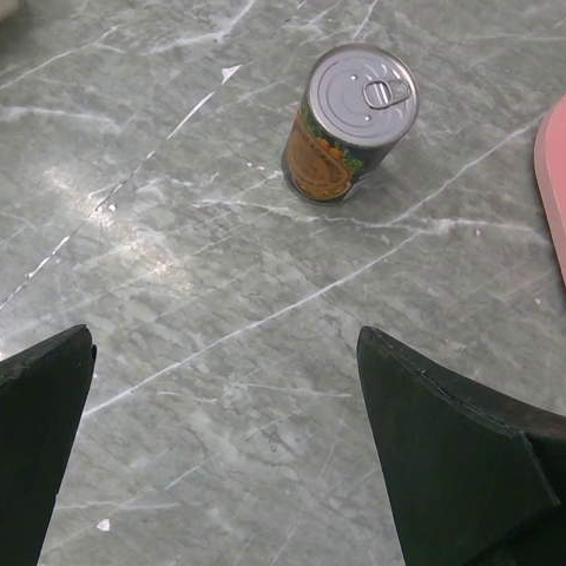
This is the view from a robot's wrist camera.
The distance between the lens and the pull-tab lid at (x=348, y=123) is 29.5 centimeters.
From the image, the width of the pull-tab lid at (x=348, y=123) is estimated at 7.1 centimeters.
